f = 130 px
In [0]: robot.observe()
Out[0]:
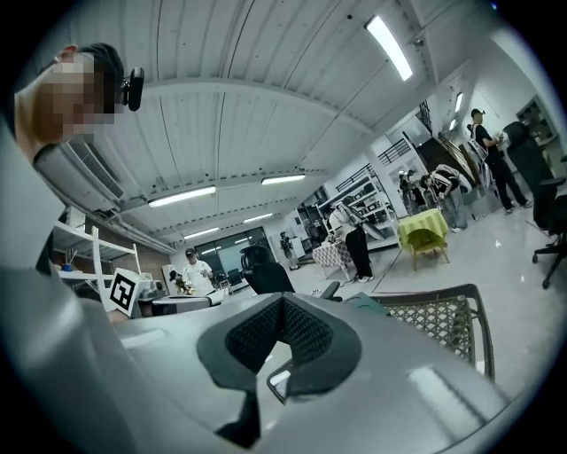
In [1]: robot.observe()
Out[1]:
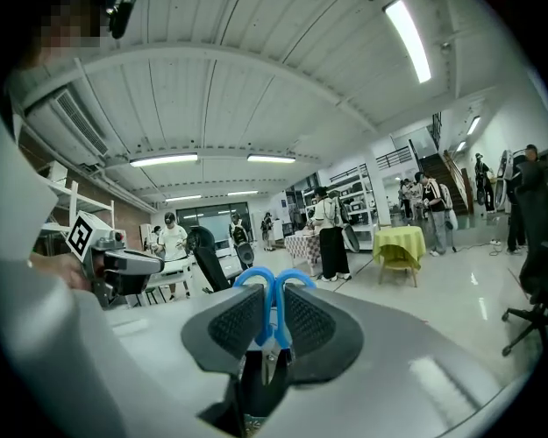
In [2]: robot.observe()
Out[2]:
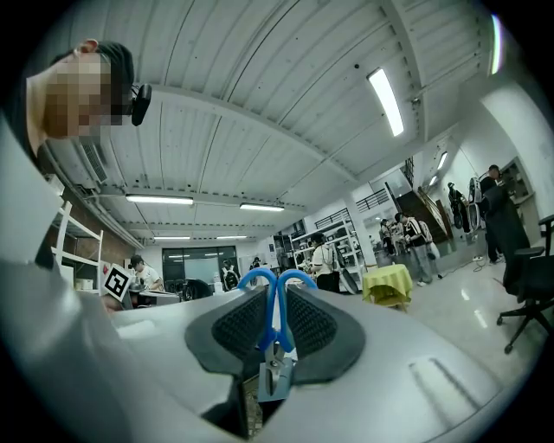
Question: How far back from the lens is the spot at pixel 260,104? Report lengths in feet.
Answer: about 4.1 feet

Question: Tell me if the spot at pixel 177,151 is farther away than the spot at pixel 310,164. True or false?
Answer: false

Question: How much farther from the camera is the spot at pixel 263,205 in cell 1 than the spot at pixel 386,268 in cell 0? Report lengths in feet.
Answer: 10.7 feet

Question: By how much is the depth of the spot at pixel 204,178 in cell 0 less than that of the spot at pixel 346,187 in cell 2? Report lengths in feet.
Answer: 3.4 feet

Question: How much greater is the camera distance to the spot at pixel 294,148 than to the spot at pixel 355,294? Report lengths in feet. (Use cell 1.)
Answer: about 5.4 feet

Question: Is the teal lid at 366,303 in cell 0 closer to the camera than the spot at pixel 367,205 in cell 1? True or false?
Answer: true

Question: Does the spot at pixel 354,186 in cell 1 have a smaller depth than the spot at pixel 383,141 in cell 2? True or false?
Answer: false

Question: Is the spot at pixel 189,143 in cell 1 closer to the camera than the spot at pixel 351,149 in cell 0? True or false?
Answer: true

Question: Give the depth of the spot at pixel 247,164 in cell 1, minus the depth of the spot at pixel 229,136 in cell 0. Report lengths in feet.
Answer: 5.6 feet

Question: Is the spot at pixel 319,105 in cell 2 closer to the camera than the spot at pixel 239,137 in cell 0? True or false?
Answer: true

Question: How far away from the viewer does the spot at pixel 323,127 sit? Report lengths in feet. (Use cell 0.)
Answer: about 7.3 feet

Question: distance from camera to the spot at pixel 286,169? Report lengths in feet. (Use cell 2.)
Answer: about 8.2 feet

